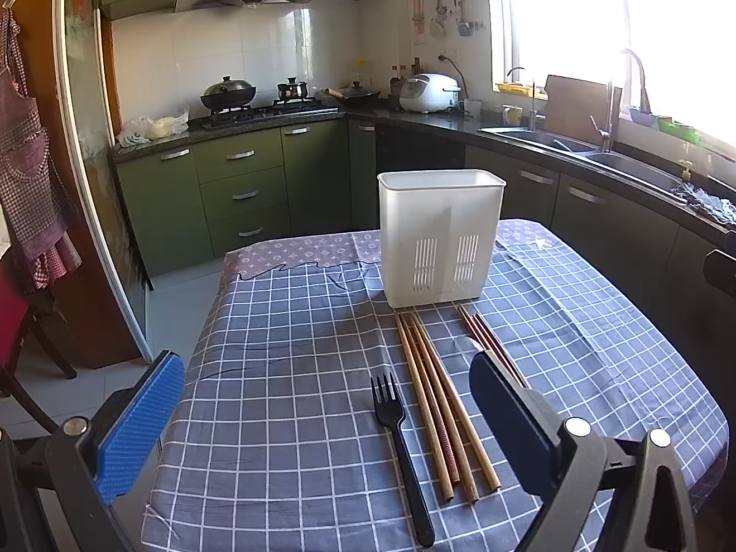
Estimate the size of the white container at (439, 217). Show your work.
Physical size: about 16.4 cm
Edges: (441, 170), (446, 301)
Apparent size = sqrt((446 - 441)^2 + (301 - 170)^2) = 131 px
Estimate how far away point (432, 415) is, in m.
0.280
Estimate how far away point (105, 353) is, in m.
1.230
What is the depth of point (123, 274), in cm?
127.5
